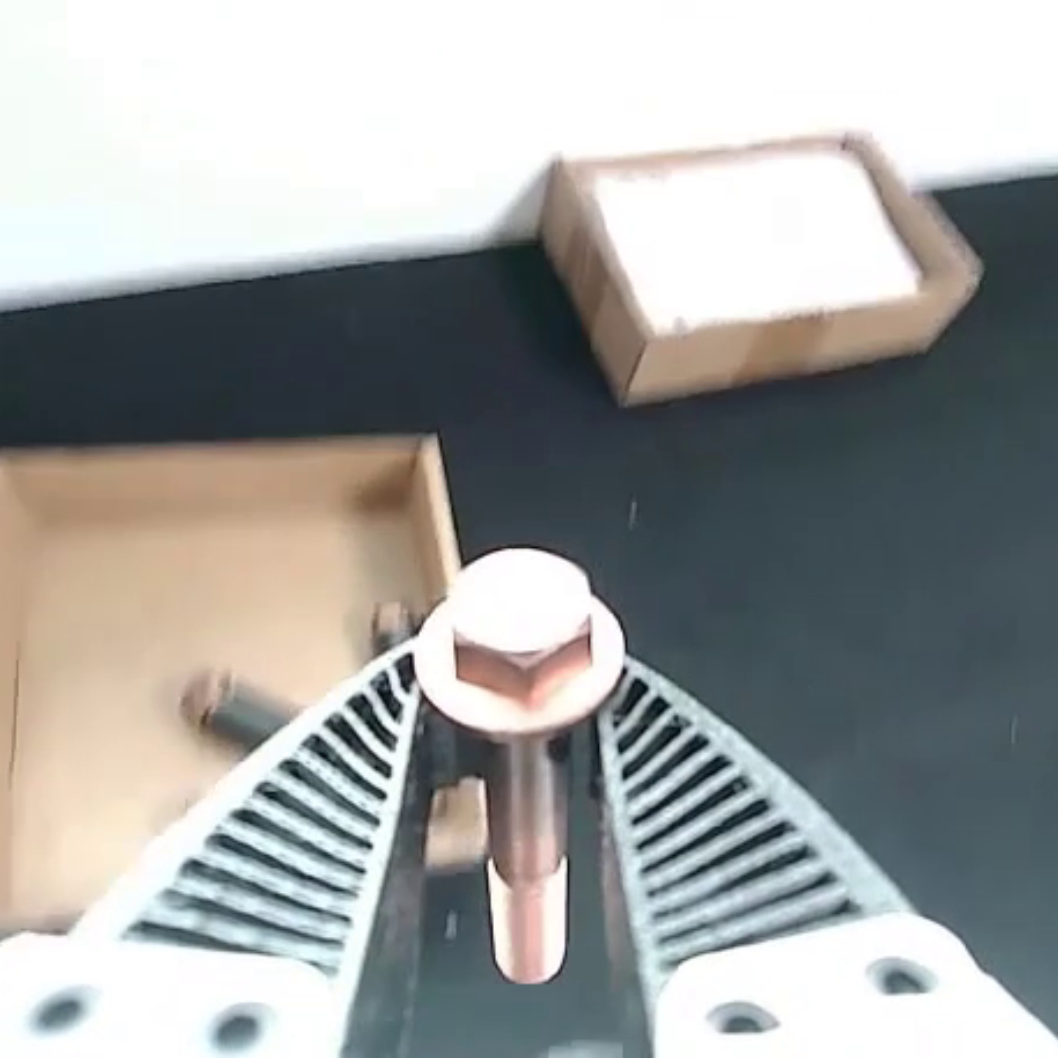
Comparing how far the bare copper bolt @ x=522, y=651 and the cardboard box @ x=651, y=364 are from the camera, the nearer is the bare copper bolt.
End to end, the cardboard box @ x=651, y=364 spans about 9in.
